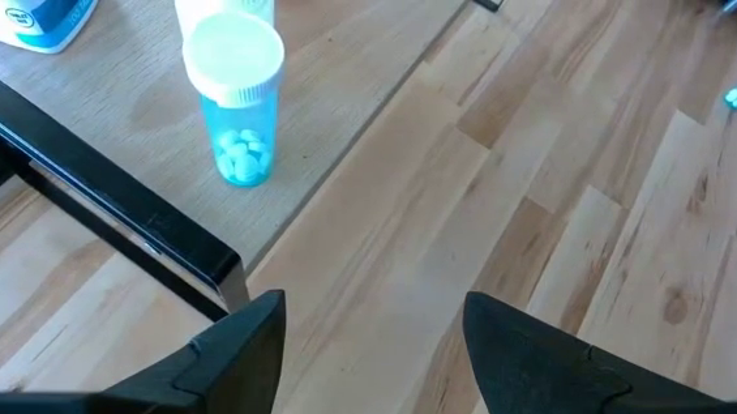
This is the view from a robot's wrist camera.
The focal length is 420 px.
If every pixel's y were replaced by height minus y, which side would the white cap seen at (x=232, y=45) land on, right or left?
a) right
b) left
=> b) left
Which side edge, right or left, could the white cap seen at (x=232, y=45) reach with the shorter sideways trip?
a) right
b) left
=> b) left
